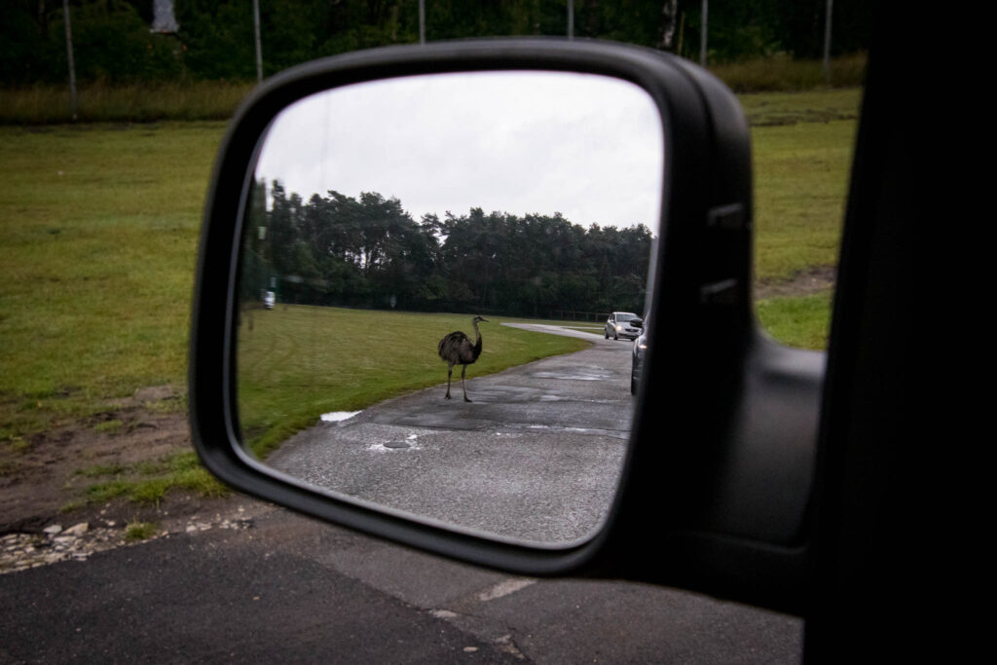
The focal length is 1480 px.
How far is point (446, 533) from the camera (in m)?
0.686
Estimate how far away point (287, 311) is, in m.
0.770
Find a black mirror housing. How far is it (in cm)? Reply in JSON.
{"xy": [673, 364], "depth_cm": 58.5}
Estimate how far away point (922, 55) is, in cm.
52.4
